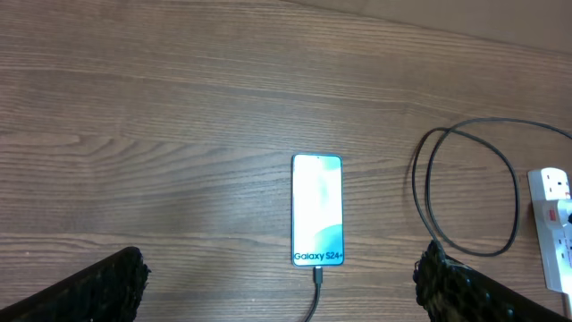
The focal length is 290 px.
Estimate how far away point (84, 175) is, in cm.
36.4
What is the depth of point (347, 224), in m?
0.430
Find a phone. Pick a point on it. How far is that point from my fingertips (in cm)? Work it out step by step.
Where the fingertips would meet: pixel (283, 264), depth ≈ 9.5 cm
Phone: pixel (316, 169), depth ≈ 42.5 cm
Forward = object depth - fingertip depth = 42.5 - 9.5 = 33.0 cm
Right of the fingertips ≈ 4.5 cm
Down from the fingertips ≈ -2.2 cm
Distance = sqrt(forward^2 + right^2 + down^2) = sqrt(33.0^2 + 4.5^2 + (-2.2)^2) = 33.4 cm
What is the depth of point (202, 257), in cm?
37.7
